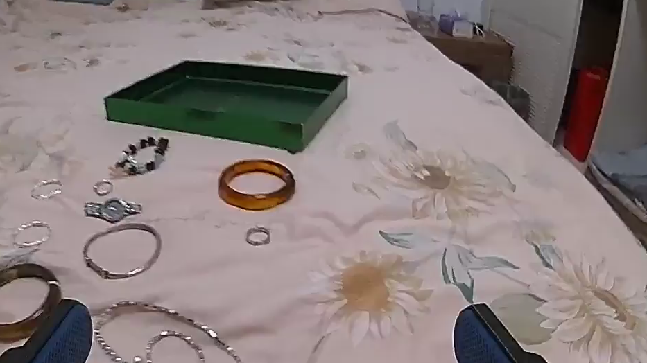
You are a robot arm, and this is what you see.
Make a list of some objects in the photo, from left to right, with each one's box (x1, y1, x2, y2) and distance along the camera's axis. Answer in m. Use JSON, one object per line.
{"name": "green tray", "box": [105, 61, 347, 152], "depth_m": 0.607}
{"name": "amber bangle", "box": [218, 159, 295, 211], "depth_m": 0.395}
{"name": "silver ring", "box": [245, 227, 271, 247], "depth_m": 0.358}
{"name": "red cylinder", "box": [564, 67, 609, 162], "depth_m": 1.195}

